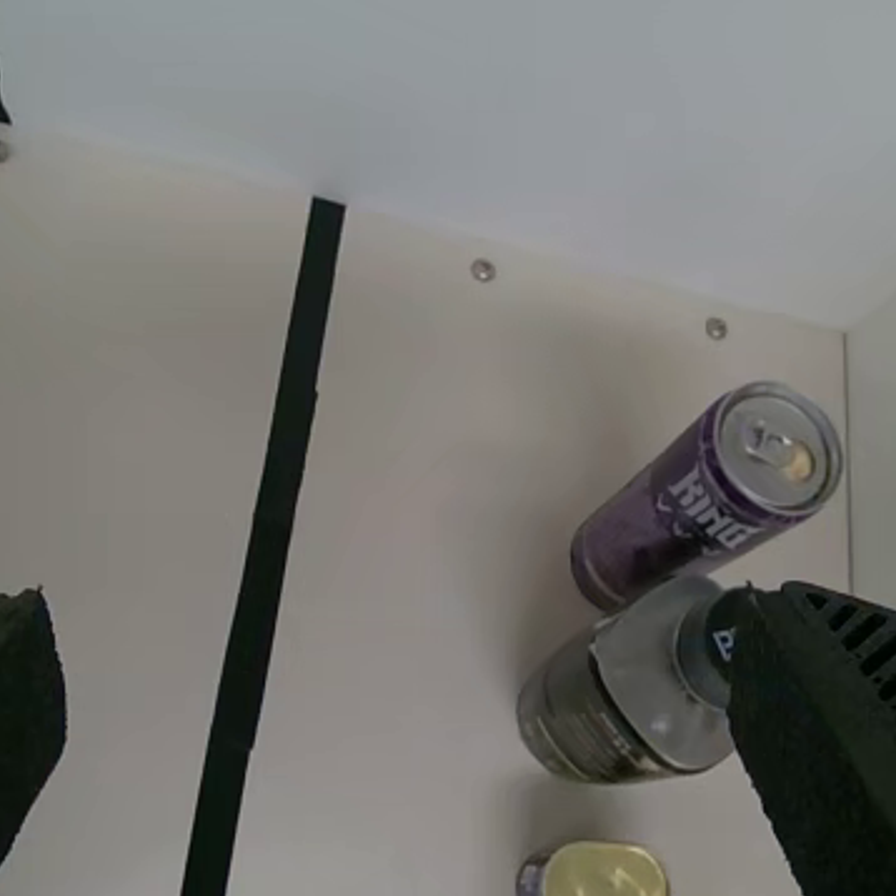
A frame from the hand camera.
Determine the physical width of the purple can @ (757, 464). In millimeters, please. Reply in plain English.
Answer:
The real width of the purple can @ (757, 464) is roughly 51 mm.
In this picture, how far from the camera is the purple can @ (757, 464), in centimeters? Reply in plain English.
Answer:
Along the camera's viewing axis, the purple can @ (757, 464) is 36.4 cm out.
